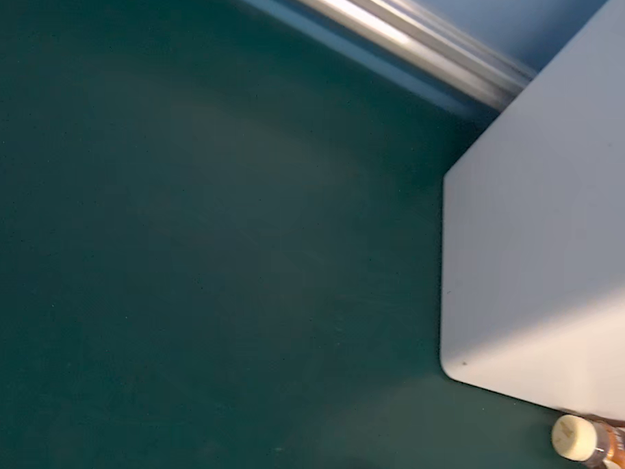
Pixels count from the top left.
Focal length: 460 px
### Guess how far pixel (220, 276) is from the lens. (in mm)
312 mm

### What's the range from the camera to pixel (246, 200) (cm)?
34.3 cm

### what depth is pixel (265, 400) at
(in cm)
28.8 cm

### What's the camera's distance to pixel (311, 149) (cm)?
38.6 cm

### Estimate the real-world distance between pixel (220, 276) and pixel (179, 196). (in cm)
6.0 cm

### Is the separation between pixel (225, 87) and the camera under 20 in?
yes

